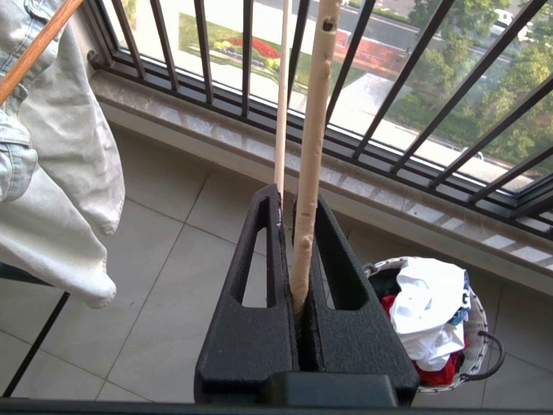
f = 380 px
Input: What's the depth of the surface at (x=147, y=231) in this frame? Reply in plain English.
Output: 1.38m, roughly.
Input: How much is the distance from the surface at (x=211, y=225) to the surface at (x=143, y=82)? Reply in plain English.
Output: Approximately 0.57m.
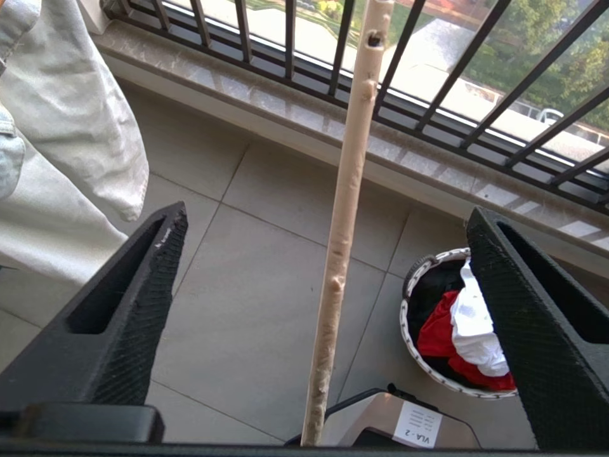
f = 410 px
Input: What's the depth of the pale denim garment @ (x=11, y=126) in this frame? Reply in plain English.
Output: 0.41m, roughly.
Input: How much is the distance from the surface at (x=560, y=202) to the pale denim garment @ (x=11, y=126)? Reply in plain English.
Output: Approximately 1.24m.
